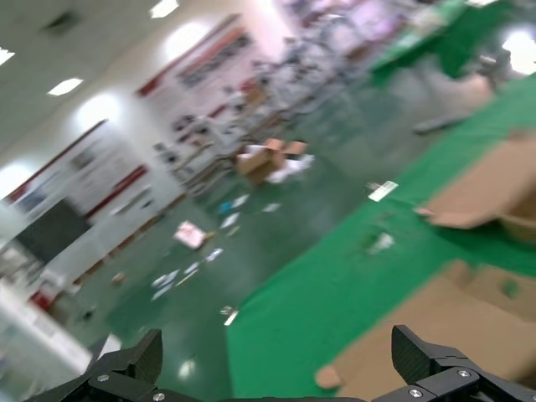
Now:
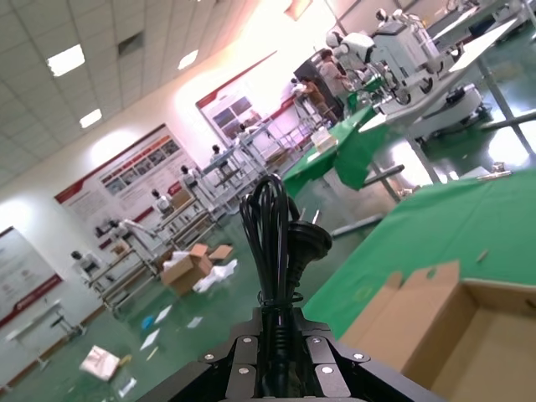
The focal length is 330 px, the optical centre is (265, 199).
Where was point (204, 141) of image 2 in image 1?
[278, 32]
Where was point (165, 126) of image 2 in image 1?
[238, 15]
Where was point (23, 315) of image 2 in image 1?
[122, 195]
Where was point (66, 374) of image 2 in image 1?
[160, 244]
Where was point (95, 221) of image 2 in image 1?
[173, 116]
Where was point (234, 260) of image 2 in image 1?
[309, 156]
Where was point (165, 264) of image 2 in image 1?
[241, 156]
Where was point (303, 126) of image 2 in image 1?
[391, 14]
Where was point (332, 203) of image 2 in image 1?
[419, 100]
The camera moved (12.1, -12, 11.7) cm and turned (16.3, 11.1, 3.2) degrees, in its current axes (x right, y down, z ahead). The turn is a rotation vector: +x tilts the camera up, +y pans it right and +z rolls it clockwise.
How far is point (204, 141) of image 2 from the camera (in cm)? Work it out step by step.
Same point in image 1: (278, 32)
Lens distortion: small
Without the rotation = (278, 32) rotated by (-16.3, -11.1, -3.2) degrees = (209, 138)
Parallax in x = 209 − 204 = 5 px, too small to triangulate
Depth ≈ 917.0 cm
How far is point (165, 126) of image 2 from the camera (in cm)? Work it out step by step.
Same point in image 1: (238, 15)
Lens distortion: small
Without the rotation = (238, 15) rotated by (-16.3, -11.1, -3.2) degrees = (171, 123)
Parallax in x = 171 − 165 = 6 px, too small to triangulate
Depth ≈ 884.5 cm
